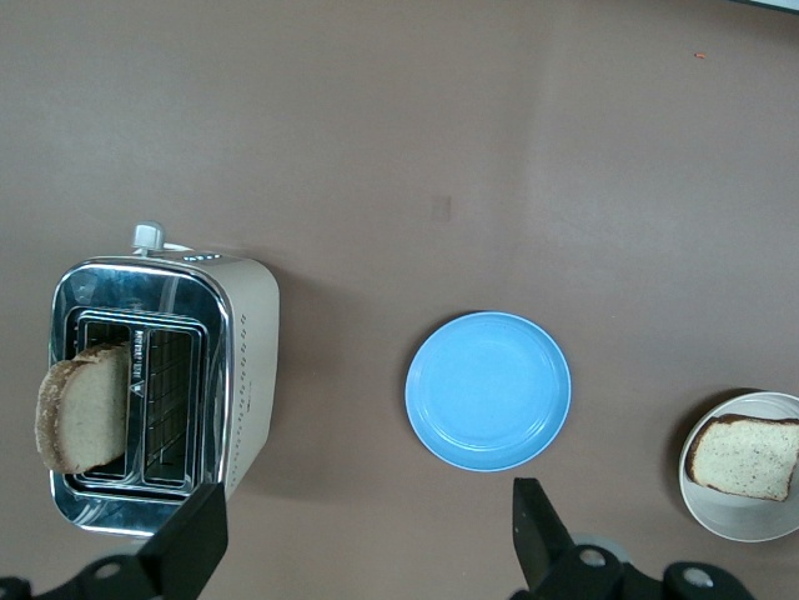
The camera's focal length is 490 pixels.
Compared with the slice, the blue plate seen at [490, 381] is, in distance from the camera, farther.
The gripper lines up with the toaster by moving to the left.
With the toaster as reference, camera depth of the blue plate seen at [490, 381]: farther.
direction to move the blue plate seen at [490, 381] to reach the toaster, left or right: left
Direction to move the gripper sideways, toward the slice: left.
